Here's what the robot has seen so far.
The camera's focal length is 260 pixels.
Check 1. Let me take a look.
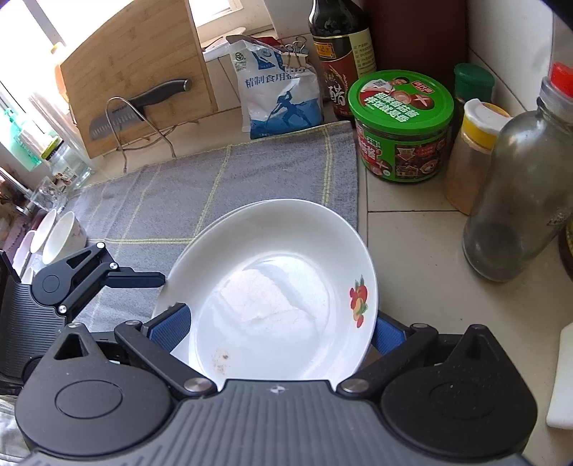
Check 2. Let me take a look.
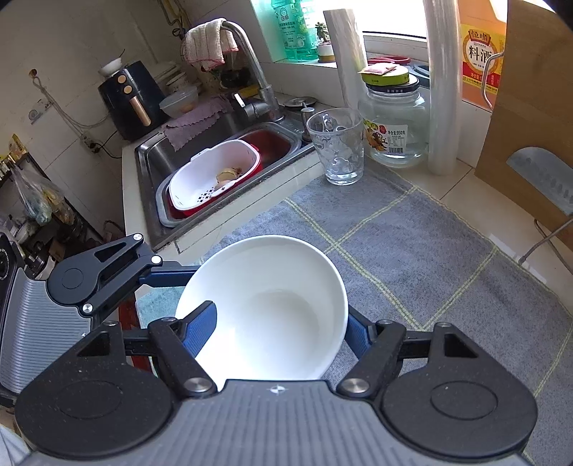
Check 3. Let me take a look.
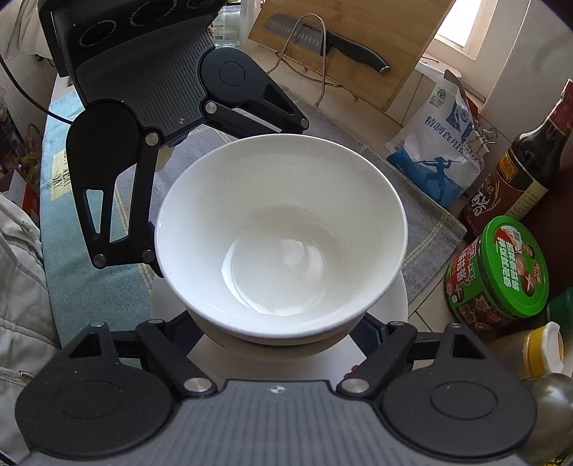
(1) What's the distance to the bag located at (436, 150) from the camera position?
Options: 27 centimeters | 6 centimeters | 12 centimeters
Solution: 27 centimeters
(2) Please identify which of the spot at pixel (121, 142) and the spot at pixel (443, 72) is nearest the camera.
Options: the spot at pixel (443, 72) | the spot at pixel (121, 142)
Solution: the spot at pixel (121, 142)
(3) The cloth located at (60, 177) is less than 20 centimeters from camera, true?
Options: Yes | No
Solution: No
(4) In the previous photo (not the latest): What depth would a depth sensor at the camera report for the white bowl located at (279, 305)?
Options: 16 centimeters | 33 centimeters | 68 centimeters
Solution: 16 centimeters
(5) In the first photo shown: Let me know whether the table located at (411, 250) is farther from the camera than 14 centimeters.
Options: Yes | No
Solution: Yes
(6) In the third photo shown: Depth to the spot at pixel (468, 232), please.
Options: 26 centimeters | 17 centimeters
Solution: 26 centimeters
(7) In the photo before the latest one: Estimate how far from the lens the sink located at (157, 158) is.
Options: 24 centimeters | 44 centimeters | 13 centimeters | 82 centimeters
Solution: 82 centimeters
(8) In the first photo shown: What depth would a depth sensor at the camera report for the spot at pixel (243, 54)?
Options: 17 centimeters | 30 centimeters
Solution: 30 centimeters
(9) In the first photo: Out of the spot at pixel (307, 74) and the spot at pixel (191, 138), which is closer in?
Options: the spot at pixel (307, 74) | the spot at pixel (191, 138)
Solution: the spot at pixel (307, 74)
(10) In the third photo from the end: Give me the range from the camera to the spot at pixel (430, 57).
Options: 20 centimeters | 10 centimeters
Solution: 20 centimeters
